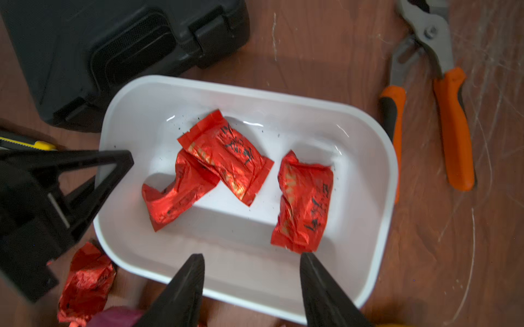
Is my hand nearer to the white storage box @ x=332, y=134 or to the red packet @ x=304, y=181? The red packet.
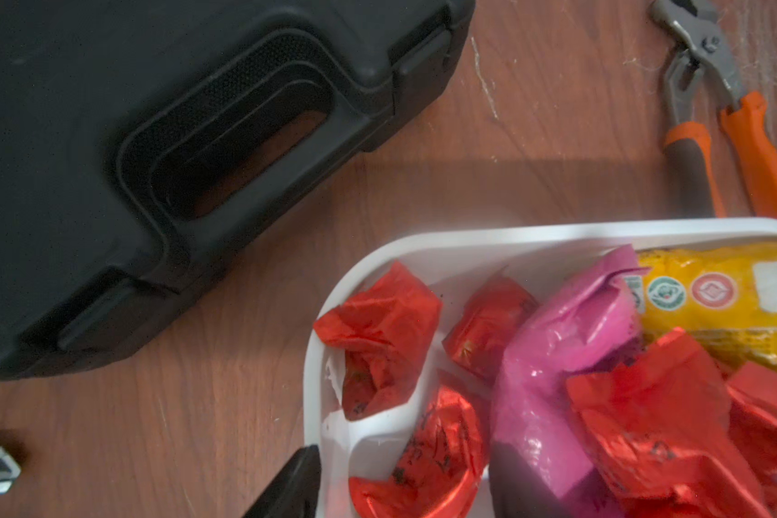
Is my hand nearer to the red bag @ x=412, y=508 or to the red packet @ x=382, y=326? The red packet.
